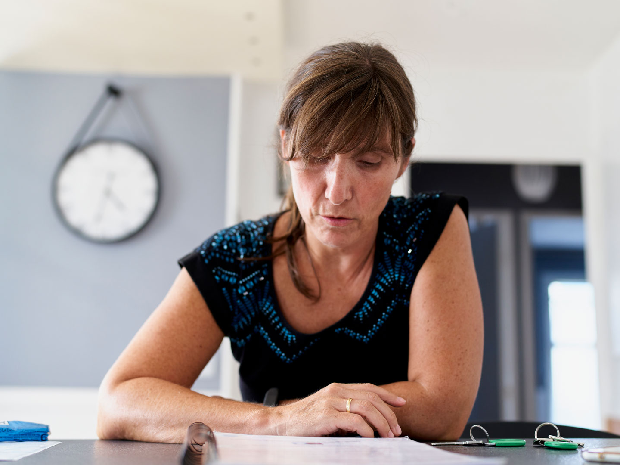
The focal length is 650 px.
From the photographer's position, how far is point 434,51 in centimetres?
392

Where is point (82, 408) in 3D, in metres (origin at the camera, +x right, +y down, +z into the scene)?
(-1.23, 0.95, 3.55)

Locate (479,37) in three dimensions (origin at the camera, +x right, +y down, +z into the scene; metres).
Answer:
(0.98, -1.12, 3.71)

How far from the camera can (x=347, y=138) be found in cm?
108

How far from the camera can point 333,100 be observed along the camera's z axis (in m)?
1.08

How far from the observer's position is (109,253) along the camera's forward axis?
372cm

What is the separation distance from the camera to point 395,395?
100 centimetres

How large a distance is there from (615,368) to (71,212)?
128 inches

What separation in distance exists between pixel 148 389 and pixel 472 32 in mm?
3186

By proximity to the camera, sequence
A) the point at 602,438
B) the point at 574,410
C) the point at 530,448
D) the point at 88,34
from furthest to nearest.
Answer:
the point at 574,410 > the point at 88,34 > the point at 602,438 > the point at 530,448

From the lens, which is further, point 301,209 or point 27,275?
point 27,275

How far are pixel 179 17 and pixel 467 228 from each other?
239cm

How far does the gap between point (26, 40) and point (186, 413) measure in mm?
3162

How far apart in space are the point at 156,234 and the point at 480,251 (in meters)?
2.88

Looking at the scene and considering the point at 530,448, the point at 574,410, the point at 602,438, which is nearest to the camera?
the point at 530,448

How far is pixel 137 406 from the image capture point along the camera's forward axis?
1.00 meters

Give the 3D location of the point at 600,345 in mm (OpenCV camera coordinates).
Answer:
(1764, 688, 3875)

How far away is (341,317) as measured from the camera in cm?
124

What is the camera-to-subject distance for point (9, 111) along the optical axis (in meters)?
3.84

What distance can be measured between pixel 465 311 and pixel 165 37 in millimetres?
2782

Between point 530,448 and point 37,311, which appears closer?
point 530,448

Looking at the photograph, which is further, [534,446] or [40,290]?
[40,290]

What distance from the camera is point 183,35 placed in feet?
11.2
